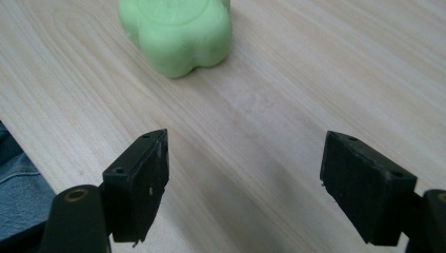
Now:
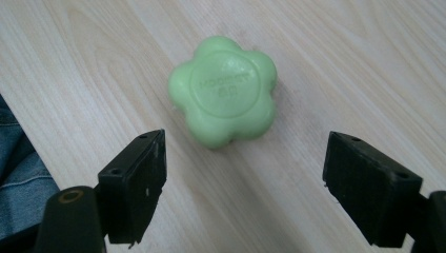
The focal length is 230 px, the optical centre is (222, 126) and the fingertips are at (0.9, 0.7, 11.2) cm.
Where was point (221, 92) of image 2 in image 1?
[170, 2]
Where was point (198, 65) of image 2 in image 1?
out of view
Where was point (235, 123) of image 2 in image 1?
[187, 30]
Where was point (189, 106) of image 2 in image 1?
[139, 22]
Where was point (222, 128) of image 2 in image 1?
[174, 35]
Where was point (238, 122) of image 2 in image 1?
[190, 29]
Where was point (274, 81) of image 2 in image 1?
out of view
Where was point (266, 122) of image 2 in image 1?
[220, 26]
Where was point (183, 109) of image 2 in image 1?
[134, 28]
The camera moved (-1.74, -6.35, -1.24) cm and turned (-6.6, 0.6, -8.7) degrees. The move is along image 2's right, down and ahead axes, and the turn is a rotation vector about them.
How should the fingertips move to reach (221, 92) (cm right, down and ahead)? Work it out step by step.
Match in image 1: (170, 2)
Lens distortion: small
Without the rotation = (170, 2) rotated by (6.6, -0.6, 8.7) degrees = (186, -42)
Parallax in y = -42 - 92 = -134 px
Pixels from centre = -42 - 126 = -168 px
Depth = (focal length × move down - pixels from centre × move ahead) / parallax = (230 × (-6.35) - (-168) × (-1.24)) / (-134) = (-1460.5 - 208.32) / (-134) = -1668.82 / (-134) = 12.5 cm
Right of the camera = (x - centre x) × depth / focal length = (221 - 222) × 12.5 / 230 = -0.1 cm
Down from the camera = (y - centre y) × depth / focal length = (92 - 126) × 12.5 / 230 = -1.8 cm
From the fingertips = (right, down, depth) - fingertips = (-0.1, -1.8, 12.5) - (0.9, 0.7, 11.2) = (-1.0, -2.5, 1.3) cm
Would the fingertips close on that exact spot? no
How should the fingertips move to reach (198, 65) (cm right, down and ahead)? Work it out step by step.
Match in image 1: out of view, so can't triangulate
Depth ≈ 12.7 cm
Right of the camera = (x - centre x) × depth / focal length = (198 - 222) × 12.7 / 230 = -1.3 cm
Down from the camera = (y - centre y) × depth / focal length = (65 - 126) × 12.7 / 230 = -3.4 cm
From the fingertips = (right, down, depth) - fingertips = (-1.3, -3.4, 12.7) - (0.9, 0.7, 11.2) = (-2.2, -4.1, 1.5) cm
Would the fingertips close on that exact spot? no
